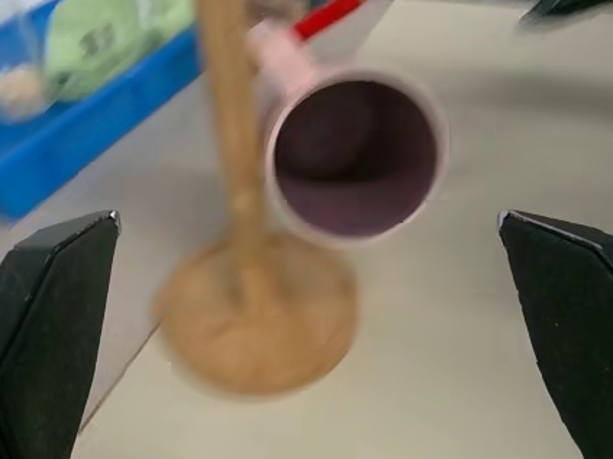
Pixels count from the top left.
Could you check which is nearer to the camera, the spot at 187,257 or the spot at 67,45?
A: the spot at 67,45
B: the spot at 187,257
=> B
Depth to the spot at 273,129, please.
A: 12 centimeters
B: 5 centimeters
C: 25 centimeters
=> C
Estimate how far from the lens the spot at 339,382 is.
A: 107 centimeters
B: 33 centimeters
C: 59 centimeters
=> B
